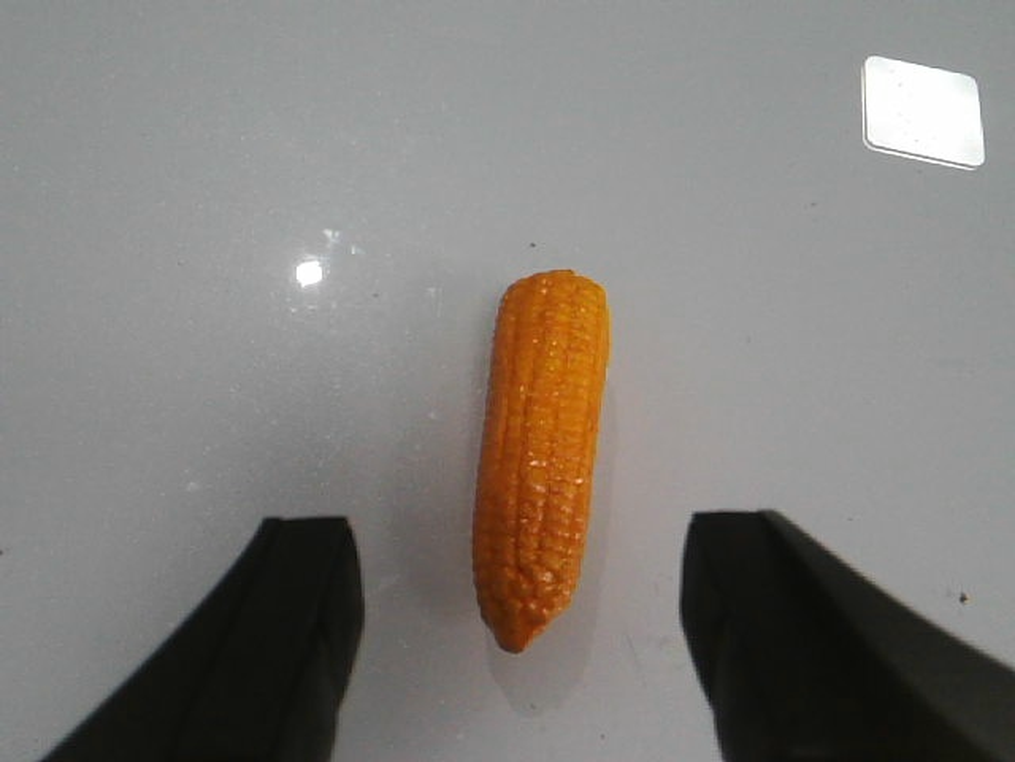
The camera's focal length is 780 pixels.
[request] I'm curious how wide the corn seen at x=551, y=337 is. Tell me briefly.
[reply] Best guess: 0.038 m.
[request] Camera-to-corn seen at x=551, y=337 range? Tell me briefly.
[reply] Close to 0.276 m.
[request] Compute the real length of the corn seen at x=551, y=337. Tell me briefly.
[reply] Probably 0.134 m.
